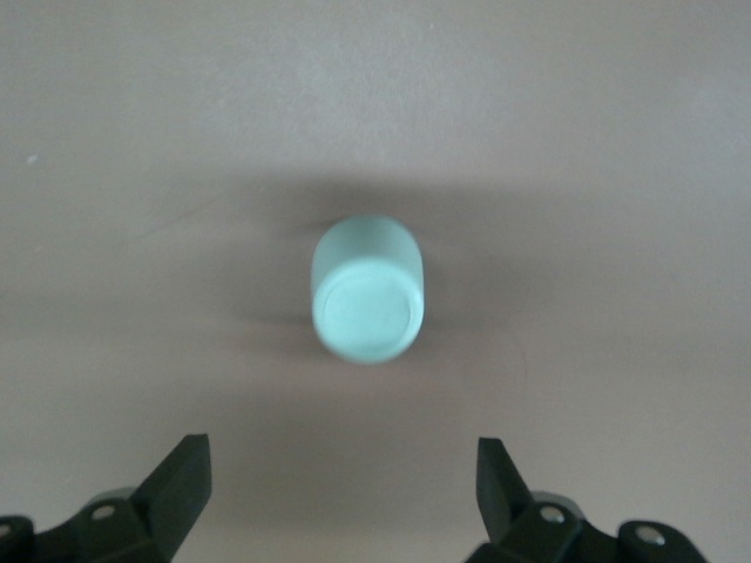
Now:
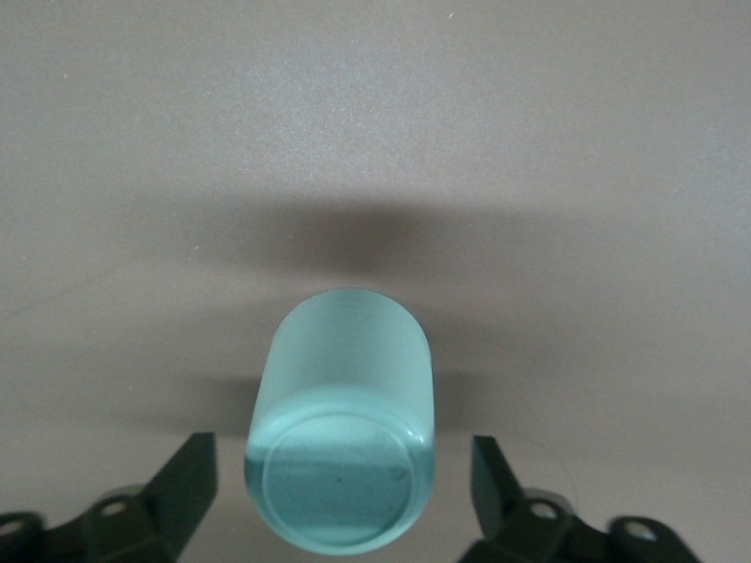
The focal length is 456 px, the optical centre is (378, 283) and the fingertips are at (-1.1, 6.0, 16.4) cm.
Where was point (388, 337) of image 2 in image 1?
[394, 238]
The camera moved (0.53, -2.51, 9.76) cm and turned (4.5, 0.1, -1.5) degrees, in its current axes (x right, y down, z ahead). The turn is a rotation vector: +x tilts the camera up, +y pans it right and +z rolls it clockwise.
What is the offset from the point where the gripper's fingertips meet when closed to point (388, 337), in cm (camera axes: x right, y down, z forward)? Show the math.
Match in image 1: (394, 238)
Lens distortion: small
Without the rotation = (394, 238) rotated by (-4.5, -0.1, 1.5) degrees = (394, 274)
Disparity in y = 274 − 337 = -63 px
Pixels from centre = 274 − 283 = -9 px
Depth = (focal length × move down − pixels from centre × move ahead) ÷ disparity = (456 × (-2.51) − (-9) × 9.76) ÷ (-63) = (-1144.56 − (-87.84)) ÷ (-63) = -1056.72 ÷ (-63) = 16.8 cm
Right of the camera = (x − centre x) × depth ÷ focal length = (388 − 378) × 16.8 ÷ 456 = 0.4 cm
Down from the camera = (y − centre y) × depth ÷ focal length = (337 − 283) × 16.8 ÷ 456 = 2.0 cm
From the fingertips = (right, down, depth) − fingertips = (0.4, 2.0, 16.8) − (-1.1, 6.0, 16.4) = (1.5, -4.0, 0.4) cm
Between the fingers? no
